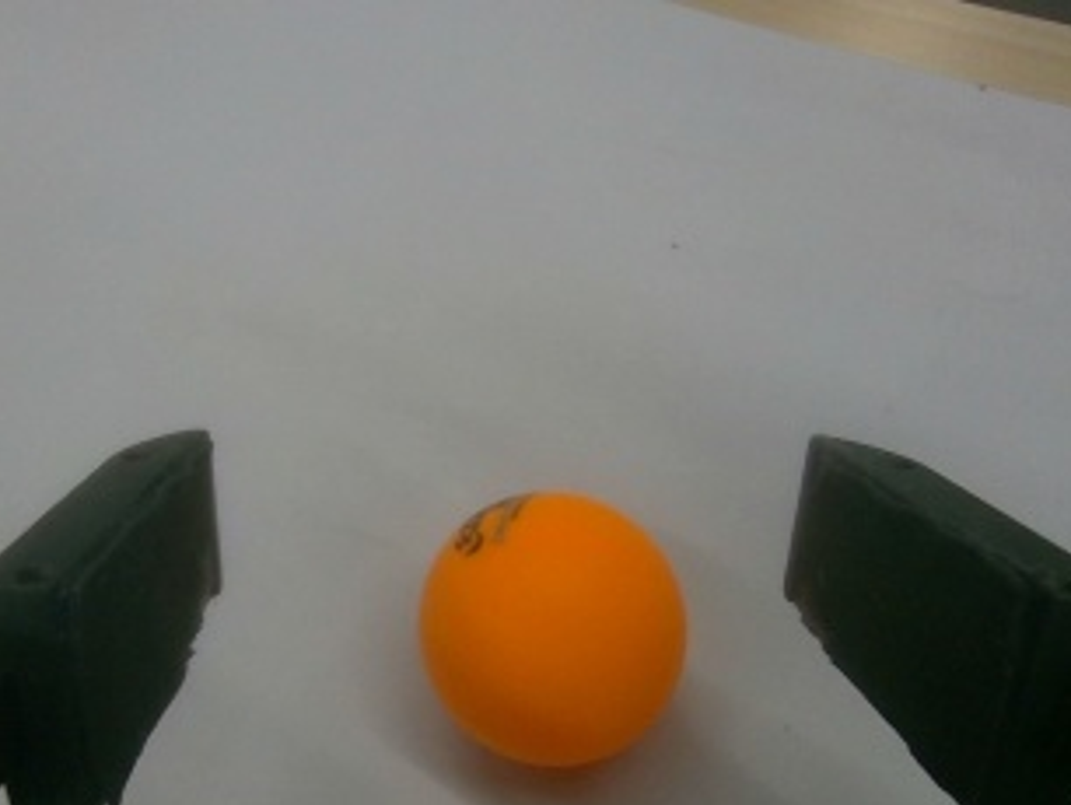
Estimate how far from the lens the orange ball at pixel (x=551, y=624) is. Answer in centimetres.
Close to 10.6 centimetres.

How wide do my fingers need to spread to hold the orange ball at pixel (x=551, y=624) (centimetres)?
3.8 centimetres or so.

